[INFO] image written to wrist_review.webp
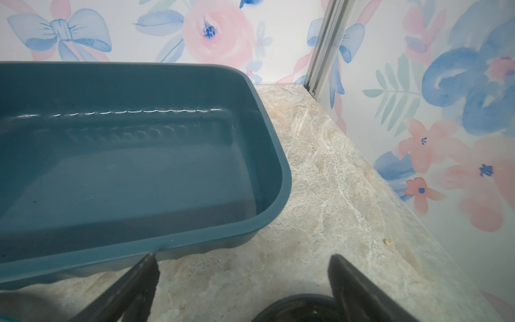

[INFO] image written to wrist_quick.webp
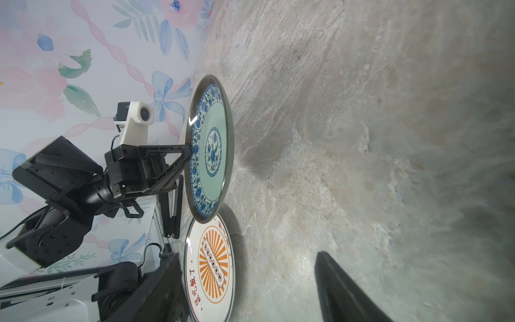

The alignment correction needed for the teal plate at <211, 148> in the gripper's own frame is 4 centimetres left and 1 centimetre up.
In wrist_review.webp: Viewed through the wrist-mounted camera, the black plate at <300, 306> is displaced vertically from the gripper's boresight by 7 centimetres down.
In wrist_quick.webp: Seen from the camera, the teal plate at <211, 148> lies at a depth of 21 centimetres.
